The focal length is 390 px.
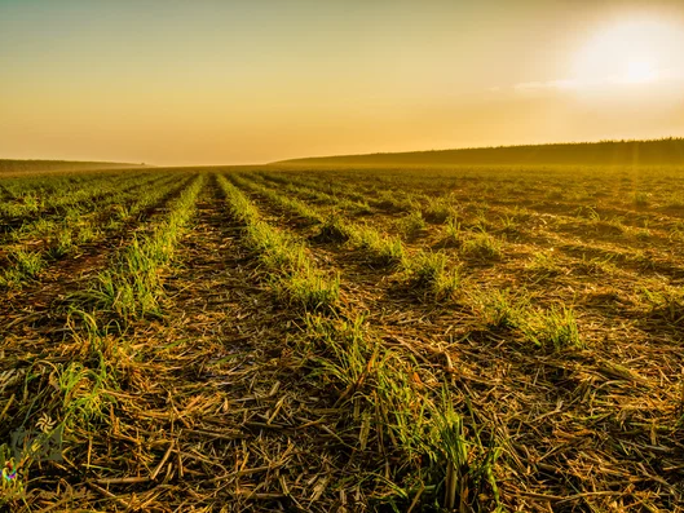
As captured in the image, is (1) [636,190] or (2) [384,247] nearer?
(2) [384,247]

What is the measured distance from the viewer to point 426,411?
7.07 feet

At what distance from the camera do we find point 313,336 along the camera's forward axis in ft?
9.54

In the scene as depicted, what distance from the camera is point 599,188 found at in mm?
15453

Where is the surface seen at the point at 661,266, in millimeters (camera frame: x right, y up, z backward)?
(4036, -132, -4801)

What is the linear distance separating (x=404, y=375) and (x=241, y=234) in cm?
544

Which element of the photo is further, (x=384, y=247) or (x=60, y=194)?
(x=60, y=194)

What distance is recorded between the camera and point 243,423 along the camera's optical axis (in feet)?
7.08

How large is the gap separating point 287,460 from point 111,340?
162 cm

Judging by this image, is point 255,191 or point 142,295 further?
point 255,191

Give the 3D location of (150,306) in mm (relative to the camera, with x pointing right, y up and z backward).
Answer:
(-1680, -445, -3492)

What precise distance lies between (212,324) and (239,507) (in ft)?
6.24

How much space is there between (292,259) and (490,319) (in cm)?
251

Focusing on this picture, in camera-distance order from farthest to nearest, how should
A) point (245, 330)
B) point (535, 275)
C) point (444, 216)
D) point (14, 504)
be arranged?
point (444, 216) → point (535, 275) → point (245, 330) → point (14, 504)

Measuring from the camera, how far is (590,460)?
1812mm

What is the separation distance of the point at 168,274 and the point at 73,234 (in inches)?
137

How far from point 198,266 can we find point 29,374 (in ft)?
9.31

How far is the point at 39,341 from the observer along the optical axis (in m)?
2.95

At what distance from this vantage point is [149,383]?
8.26 feet

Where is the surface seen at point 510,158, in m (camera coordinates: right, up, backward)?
(30.73, 17.92, -70.30)

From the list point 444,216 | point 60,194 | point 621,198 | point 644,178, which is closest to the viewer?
point 444,216

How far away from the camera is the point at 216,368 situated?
267 cm

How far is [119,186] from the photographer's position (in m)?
18.8
